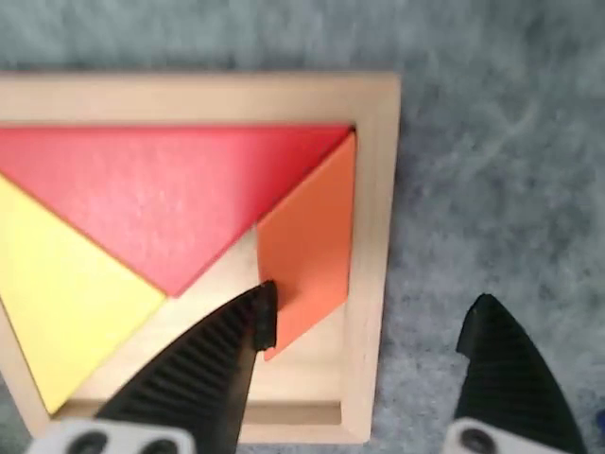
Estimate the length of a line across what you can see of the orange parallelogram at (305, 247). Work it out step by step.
Actual span ≈ 2.6 cm
Endpoints: (257, 245), (351, 249)
Span in the image = √((351 − 257)² + (249 − 245)²) = 94 px
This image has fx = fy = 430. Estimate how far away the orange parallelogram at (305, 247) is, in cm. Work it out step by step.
Distance = focal length × actual span ÷ span in the image = 430 × 2.6 ÷ 94 = 11.9 cm
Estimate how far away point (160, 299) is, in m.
0.129
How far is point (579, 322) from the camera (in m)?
0.134
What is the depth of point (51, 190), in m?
0.113
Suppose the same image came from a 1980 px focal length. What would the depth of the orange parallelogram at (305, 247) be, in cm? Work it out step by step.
Distance = focal length × actual span ÷ span in the image = 1980 × 2.6 ÷ 94 = 54.8 cm
